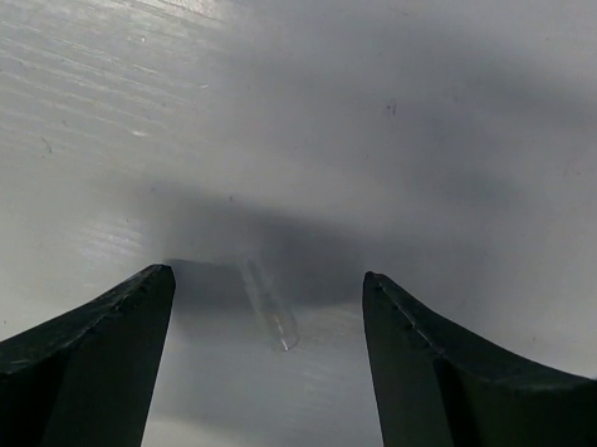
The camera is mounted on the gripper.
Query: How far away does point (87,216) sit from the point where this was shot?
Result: 14.5 centimeters
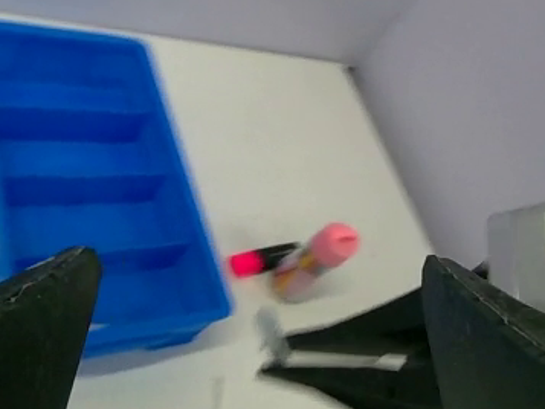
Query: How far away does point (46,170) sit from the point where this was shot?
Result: 63.4 centimeters
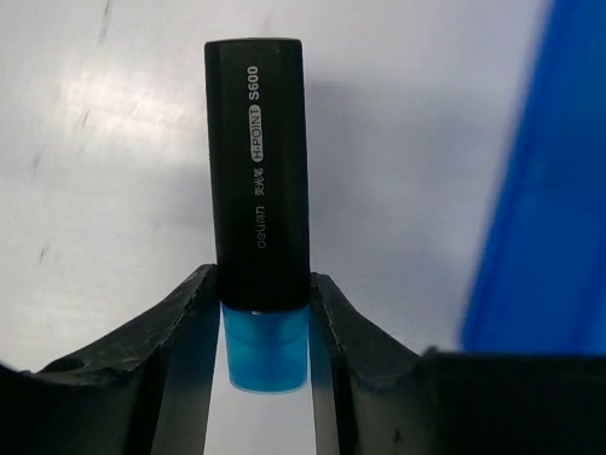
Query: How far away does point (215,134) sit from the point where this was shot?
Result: 12.4 centimeters
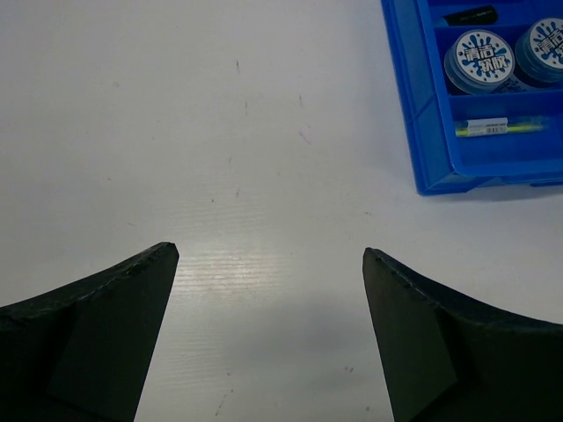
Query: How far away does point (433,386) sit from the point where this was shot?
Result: 8.0 centimeters
